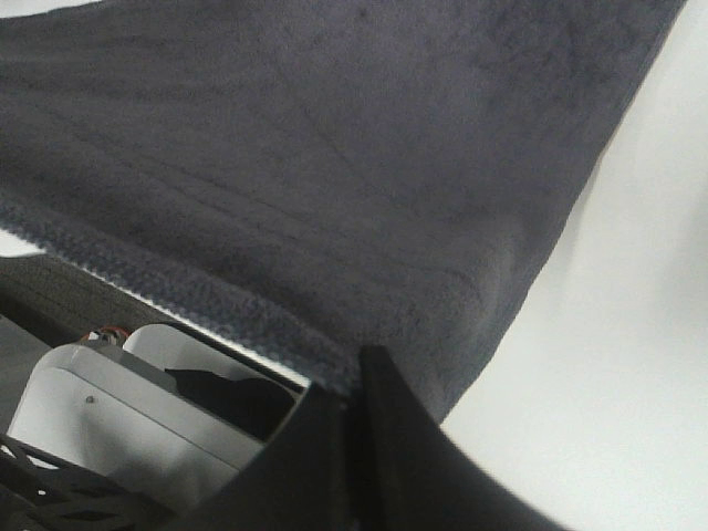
Operator: Which has the larger depth value, the spot at (405, 416) or the spot at (645, 146)?
Robot: spot at (645, 146)
Operator: Which of the spot at (646, 274) and the spot at (413, 498) is at the greater distance from the camera?
Robot: spot at (646, 274)
Operator: Camera distance of the spot at (676, 510), in mm?
Robot: 342
Operator: The spot at (673, 429) is how far from the camera, in mm?
Robot: 343
Operator: Give me the direct distance from the spot at (413, 498) to the spot at (645, 146). Use mm.
Robot: 348
Operator: How far away from the viewer does the spot at (678, 376) sit, in mm?
Robot: 343
Operator: How far would I have to move to get from the spot at (405, 416) to the spot at (678, 376) in a straight line, in mm?
Robot: 323
